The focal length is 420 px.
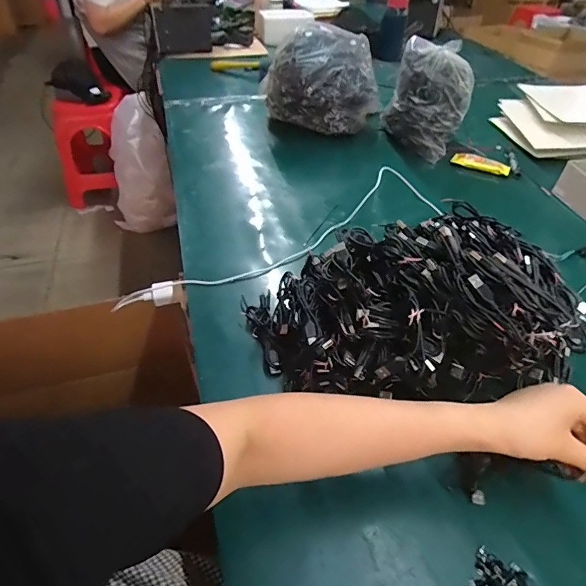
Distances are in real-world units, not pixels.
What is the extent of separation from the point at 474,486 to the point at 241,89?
4.154 ft

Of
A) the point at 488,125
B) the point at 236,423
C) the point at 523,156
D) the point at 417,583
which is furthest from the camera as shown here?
the point at 488,125

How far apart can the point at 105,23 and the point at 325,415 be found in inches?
83.20

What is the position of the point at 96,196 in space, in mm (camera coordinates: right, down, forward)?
(-928, -455, 1967)

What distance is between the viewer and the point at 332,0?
221.8 centimetres

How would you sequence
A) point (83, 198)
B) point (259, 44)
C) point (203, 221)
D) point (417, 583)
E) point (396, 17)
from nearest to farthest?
point (417, 583), point (203, 221), point (396, 17), point (259, 44), point (83, 198)

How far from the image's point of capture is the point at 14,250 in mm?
1700

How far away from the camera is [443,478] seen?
0.415 metres

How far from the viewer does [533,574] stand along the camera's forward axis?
1.191ft

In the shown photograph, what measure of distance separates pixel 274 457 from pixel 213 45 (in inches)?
61.81

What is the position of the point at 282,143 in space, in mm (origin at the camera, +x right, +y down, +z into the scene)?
(-27, -371, 1052)

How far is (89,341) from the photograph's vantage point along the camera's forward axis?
0.794 metres

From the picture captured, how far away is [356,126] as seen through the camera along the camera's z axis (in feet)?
3.326

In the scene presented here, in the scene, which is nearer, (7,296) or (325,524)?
(325,524)

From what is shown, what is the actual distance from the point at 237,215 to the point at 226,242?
8.7 centimetres

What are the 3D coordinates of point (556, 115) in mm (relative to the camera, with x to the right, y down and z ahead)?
(585, -395, 957)

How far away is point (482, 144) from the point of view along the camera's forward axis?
101.8cm

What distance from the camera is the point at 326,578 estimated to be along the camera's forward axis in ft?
1.173

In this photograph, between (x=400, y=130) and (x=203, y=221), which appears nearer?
(x=203, y=221)

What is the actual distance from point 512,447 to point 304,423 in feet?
0.594

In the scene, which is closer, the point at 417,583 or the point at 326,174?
the point at 417,583

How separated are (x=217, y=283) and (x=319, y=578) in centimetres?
39.5

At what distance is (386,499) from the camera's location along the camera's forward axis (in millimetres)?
400
